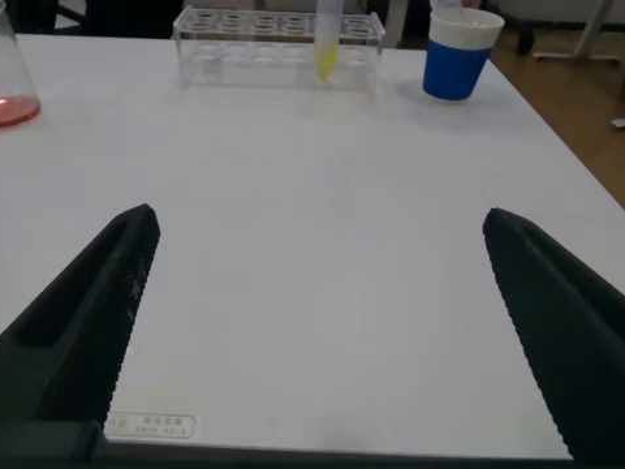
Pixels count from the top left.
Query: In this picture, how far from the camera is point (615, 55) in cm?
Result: ~289.7 centimeters
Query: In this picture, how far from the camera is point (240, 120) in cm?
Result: ~46.2 centimeters
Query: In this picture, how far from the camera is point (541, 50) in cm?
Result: ~296.7 centimeters
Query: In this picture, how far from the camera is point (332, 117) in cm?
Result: ~47.9 centimeters
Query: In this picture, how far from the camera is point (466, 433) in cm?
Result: ~22.9 centimeters
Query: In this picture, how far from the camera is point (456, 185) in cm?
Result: ~39.8 centimeters
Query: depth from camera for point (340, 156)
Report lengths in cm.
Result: ~42.2 centimeters
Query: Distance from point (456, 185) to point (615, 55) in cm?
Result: ~332.3 centimeters
